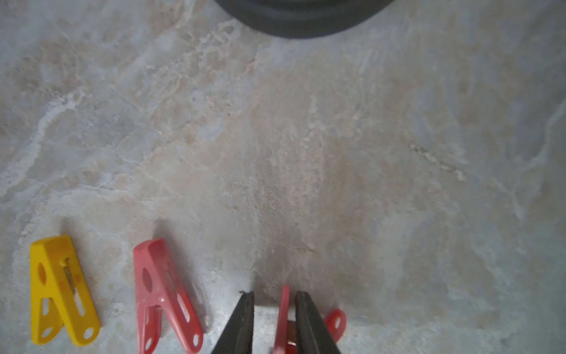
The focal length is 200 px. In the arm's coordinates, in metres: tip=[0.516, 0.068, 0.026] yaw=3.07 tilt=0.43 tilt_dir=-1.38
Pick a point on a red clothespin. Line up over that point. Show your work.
Red clothespin: at (284, 306)
Spot straight below the gripper: (275, 301)
Error right in the picture ≈ 0.005 m
Error up in the picture ≈ 0.000 m
Picture right, in the arm's axes = (cos(yaw), sin(yaw)) = (cos(3.07), sin(3.07)) = (-0.997, 0.072)
Picture up, in the arm's axes = (-sin(yaw), cos(yaw)) = (-0.072, -0.997)
Move = error right × picture right + error up × picture up = 0.005 × (-0.997, 0.072) + 0.000 × (-0.072, -0.997) = (-0.005, 0.000) m
Goal = tip + move = (0.516, 0.068) + (-0.005, 0.000) = (0.511, 0.068) m
Distance to move = √((-0.005)² + 0.000²) = 0.005 m
Lined up already (within 0.02 m)? 0.005 < 0.02, so yes
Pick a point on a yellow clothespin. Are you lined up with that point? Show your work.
Yellow clothespin: at (61, 291)
Spot straight below the gripper: (275, 301)
Error right in the picture ≈ -0.110 m
Error up in the picture ≈ 0.000 m
Picture right, in the arm's axes = (cos(yaw), sin(yaw)) = (cos(3.07), sin(3.07)) = (-0.997, 0.072)
Picture up, in the arm's axes = (-sin(yaw), cos(yaw)) = (-0.072, -0.997)
Move = error right × picture right + error up × picture up = -0.110 × (-0.997, 0.072) + 0.000 × (-0.072, -0.997) = (0.110, -0.008) m
Goal = tip + move = (0.516, 0.068) + (0.110, -0.008) = (0.626, 0.060) m
Distance to move = √(0.110² + (-0.008)²) = 0.110 m
Lined up (within 0.02 m)? 0.110 ≥ 0.02, so no
